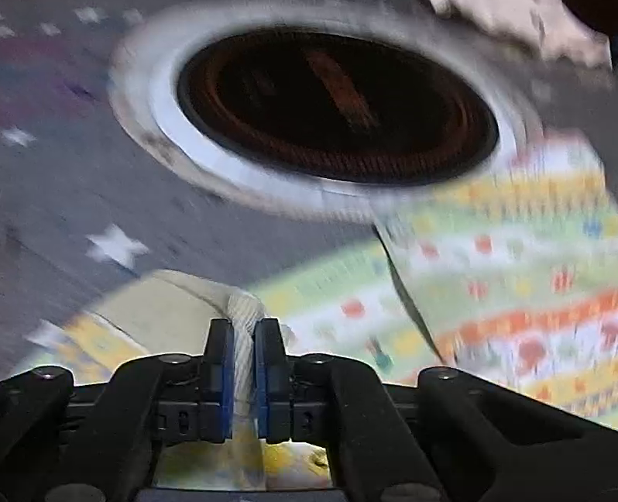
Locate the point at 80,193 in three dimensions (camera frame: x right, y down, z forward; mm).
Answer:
(-118, -29, 281)

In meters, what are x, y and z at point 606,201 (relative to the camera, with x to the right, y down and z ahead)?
(0.186, -0.027, 0.324)

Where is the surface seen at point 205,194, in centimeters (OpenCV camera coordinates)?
(-5.4, -2.9, 29.6)

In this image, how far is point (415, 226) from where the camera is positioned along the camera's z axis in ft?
0.89

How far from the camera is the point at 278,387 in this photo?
109 millimetres

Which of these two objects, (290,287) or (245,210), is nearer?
(290,287)

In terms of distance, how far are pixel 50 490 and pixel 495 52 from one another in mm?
534

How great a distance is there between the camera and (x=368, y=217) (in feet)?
0.99

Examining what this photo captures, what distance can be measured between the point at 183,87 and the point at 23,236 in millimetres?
173

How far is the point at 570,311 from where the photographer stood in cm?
26.5

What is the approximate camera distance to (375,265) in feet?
0.84

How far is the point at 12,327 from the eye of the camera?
0.21 m

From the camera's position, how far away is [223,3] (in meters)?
0.49

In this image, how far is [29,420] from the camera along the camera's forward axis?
0.08 m

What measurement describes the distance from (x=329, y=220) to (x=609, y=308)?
0.16m

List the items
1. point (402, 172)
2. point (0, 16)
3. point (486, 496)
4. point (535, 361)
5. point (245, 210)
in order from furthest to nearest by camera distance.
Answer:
point (0, 16) → point (402, 172) → point (245, 210) → point (535, 361) → point (486, 496)

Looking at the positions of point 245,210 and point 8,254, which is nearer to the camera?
point 8,254

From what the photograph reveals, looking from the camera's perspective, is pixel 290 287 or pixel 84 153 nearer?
pixel 290 287

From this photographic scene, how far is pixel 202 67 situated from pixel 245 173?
132mm

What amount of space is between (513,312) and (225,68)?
0.899 ft

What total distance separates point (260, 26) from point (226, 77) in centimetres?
10.2

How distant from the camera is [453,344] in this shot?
232 millimetres

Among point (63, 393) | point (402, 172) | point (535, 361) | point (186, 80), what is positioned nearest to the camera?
point (63, 393)
